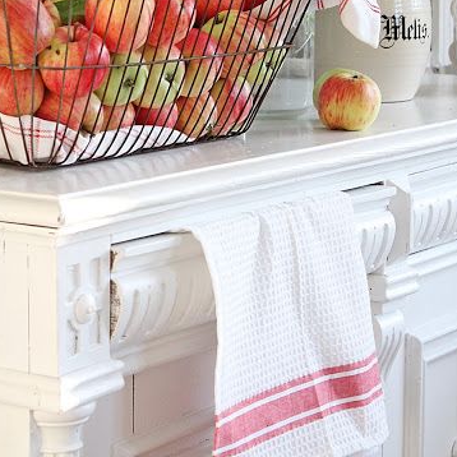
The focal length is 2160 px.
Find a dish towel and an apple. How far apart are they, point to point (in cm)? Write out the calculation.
Dish towel: at (292, 332), depth ≈ 217.4 cm
Apple: at (12, 24), depth ≈ 209.1 cm
Gap across the image ≈ 41.5 cm
Depth gap = 217.4 − 209.1 = 8.3 cm
Total distance = √(gap across the image² + depth gap²) = √(41.5² + 8.3²) = 42.3 cm
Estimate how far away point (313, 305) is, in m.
2.197
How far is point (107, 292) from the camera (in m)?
2.043
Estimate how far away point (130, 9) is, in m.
2.150
